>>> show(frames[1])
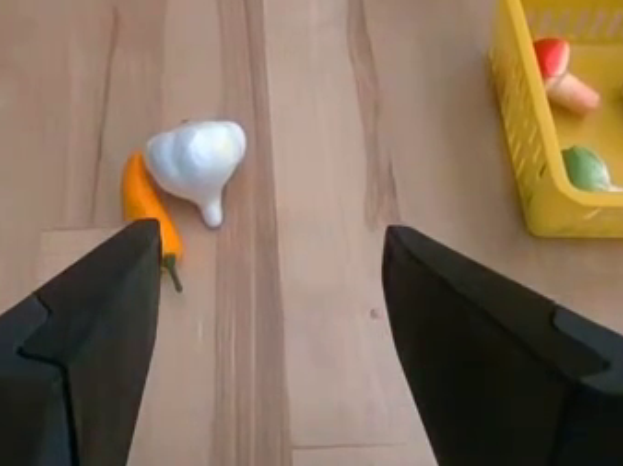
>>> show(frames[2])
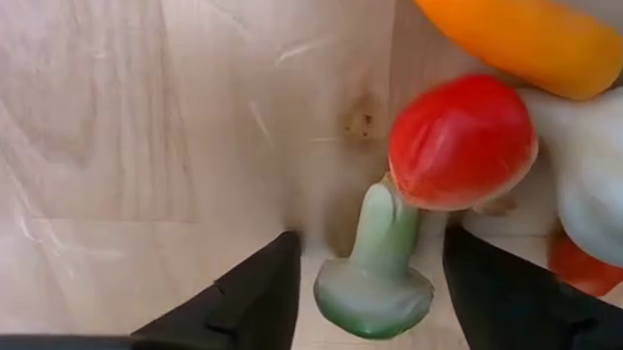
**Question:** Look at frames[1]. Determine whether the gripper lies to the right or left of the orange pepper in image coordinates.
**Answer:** right

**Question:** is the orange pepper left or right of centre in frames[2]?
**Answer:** right

